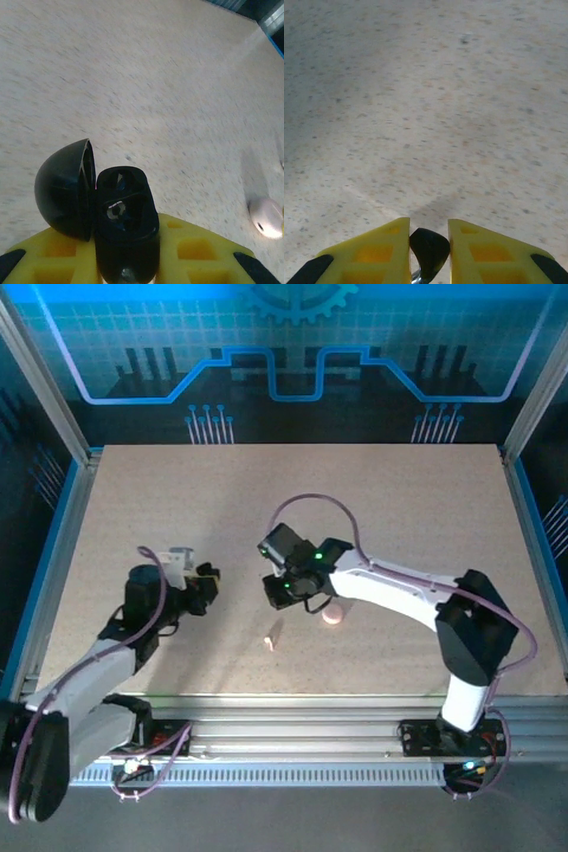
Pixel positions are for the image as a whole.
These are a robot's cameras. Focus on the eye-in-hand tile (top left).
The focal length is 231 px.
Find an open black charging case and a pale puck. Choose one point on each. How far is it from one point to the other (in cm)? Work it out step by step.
Open black charging case: at (125, 222), depth ≈ 7.2 cm
Pale puck: at (265, 217), depth ≈ 27.0 cm
Difference across the image ≈ 17.8 cm
Depth difference = 27.0 - 7.2 = 19.8 cm
Total distance = √(difference across the image² + depth difference²) = √(17.8² + 19.8²) = 26.6 cm
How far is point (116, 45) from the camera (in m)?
0.331
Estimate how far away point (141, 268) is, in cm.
6.3
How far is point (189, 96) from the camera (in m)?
0.353
